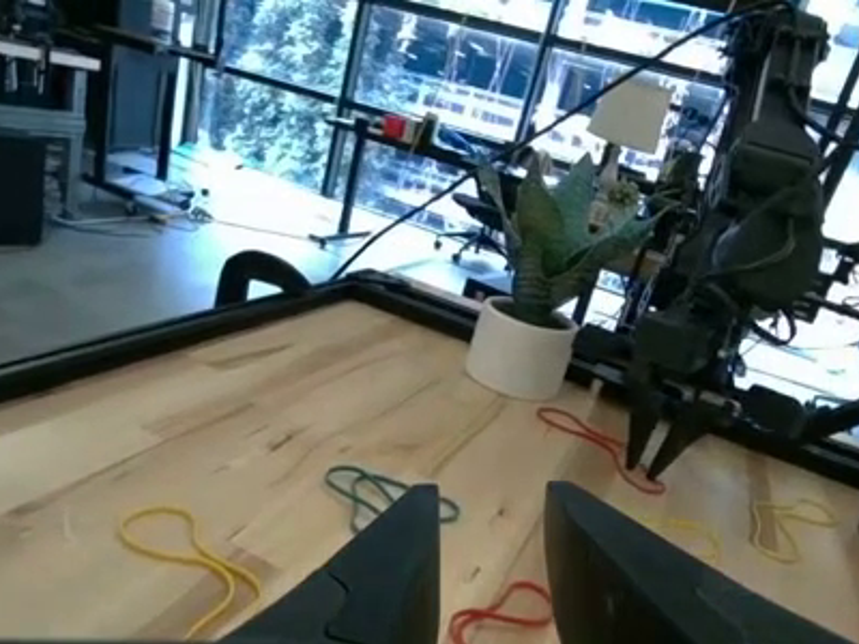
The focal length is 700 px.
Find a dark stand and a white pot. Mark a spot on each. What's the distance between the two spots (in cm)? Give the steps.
Dark stand: pixel (357, 125), depth ≈ 389.2 cm
White pot: pixel (520, 353), depth ≈ 66.2 cm
Gap in the image plane ≈ 155.7 cm
Depth gap = 389.2 − 66.2 = 323.0 cm
Total distance = √(gap in the image plane² + depth gap²) = √(155.7² + 323.0²) = 358.6 cm
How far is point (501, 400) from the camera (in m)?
0.66
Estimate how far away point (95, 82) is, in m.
3.91
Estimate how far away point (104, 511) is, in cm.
36.7
